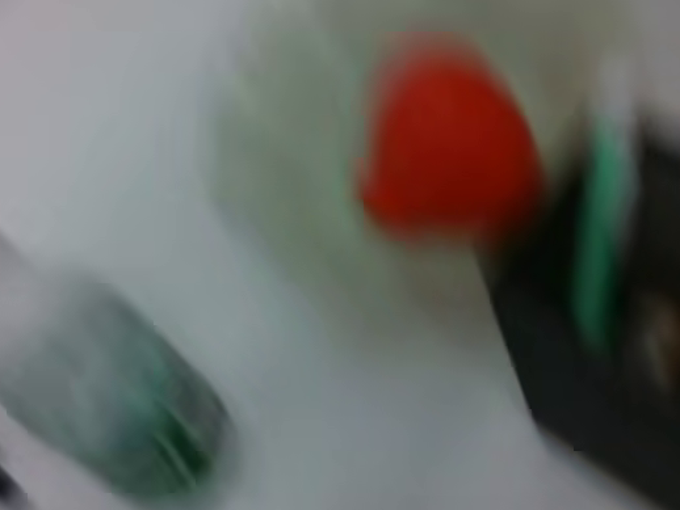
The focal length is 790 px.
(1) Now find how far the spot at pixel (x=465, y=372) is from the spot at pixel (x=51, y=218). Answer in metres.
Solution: 0.340m
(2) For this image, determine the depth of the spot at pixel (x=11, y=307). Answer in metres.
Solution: 0.285m
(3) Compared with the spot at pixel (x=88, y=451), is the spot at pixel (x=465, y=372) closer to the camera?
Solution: no
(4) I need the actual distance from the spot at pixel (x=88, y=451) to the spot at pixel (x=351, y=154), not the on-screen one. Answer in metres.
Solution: 0.238m
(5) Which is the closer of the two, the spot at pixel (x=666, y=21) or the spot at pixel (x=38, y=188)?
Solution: the spot at pixel (x=666, y=21)
